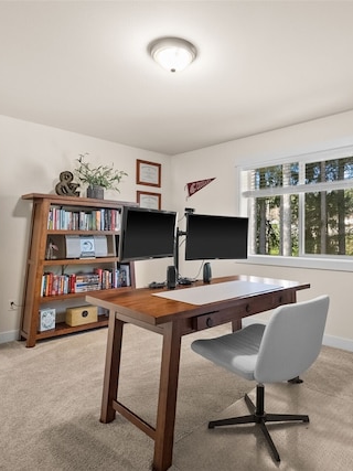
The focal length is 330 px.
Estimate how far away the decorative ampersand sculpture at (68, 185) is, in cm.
363.7
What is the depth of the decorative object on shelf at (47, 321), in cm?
341.8
